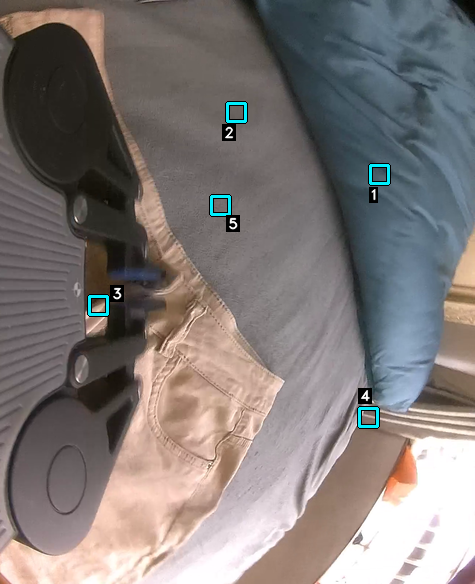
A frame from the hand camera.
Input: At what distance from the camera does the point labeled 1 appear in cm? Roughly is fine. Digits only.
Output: 24
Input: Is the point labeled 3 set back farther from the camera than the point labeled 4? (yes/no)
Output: no
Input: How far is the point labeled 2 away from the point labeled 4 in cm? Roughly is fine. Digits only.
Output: 127
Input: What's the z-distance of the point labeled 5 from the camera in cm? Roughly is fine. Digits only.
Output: 19
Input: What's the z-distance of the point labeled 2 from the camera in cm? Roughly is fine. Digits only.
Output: 19
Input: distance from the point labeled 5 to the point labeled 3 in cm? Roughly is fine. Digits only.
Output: 12
